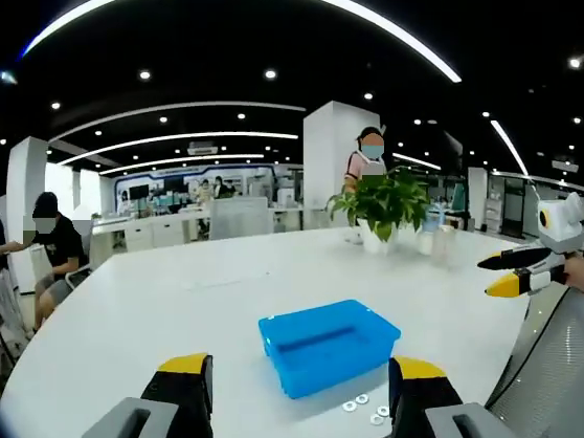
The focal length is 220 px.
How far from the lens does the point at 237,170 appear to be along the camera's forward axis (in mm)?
5155

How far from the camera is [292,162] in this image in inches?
208.88

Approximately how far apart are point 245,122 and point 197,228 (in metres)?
2.718

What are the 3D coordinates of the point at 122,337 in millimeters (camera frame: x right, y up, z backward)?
(-327, -206, -281)

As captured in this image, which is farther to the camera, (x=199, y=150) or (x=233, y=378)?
(x=199, y=150)

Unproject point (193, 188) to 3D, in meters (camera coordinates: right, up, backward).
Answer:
(-2.422, 0.816, -5.035)

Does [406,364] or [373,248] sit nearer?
[406,364]

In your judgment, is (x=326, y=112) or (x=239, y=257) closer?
(x=239, y=257)

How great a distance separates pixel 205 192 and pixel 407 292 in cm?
522.5

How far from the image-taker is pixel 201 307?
426 millimetres

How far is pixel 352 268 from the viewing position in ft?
2.121

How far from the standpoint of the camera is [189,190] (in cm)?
502.9

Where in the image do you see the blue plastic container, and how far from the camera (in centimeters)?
(328, 344), 29.9 centimeters

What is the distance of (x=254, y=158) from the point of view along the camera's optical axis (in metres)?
5.260

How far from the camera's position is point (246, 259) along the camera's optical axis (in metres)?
0.767

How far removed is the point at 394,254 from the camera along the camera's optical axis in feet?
2.564

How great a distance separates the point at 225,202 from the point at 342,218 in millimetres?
1650

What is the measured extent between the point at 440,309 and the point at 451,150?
5.537 feet
